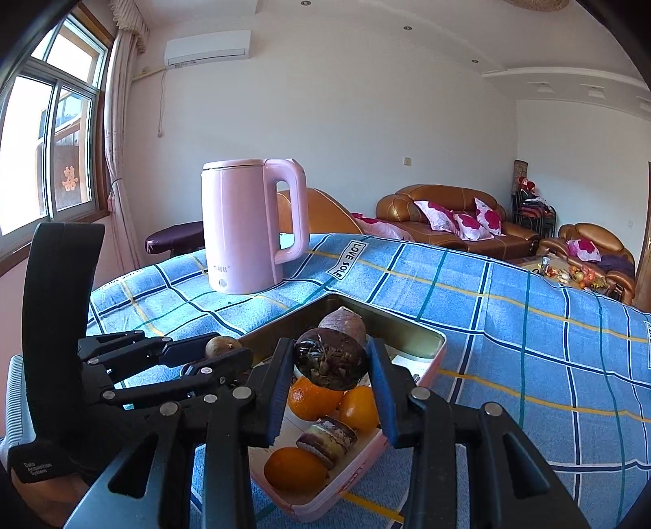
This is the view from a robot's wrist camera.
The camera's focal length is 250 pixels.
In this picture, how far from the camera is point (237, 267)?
14.9in

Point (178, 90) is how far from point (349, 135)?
68.6in

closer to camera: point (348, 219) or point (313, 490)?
point (313, 490)

